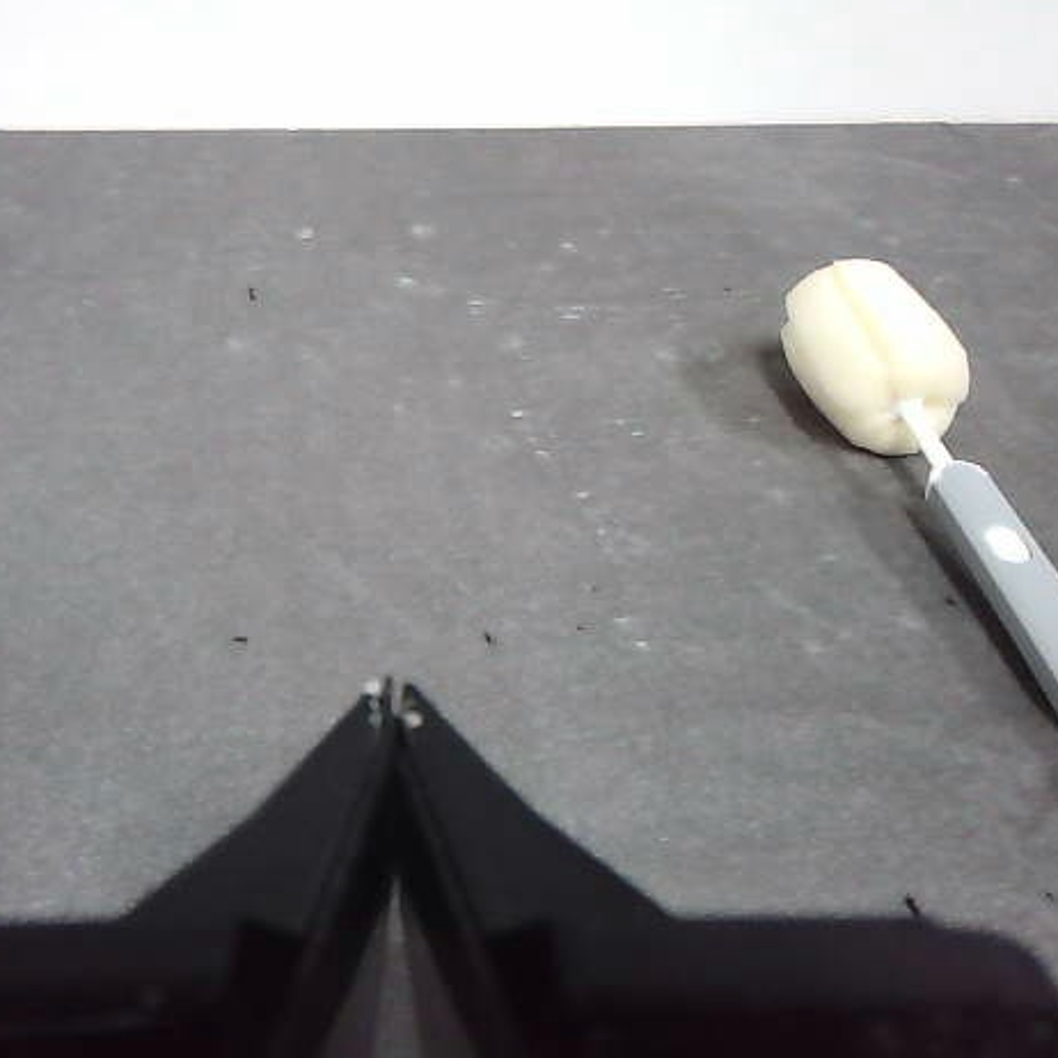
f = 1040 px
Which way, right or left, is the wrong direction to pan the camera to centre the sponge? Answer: left
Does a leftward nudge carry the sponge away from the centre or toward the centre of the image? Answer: toward the centre
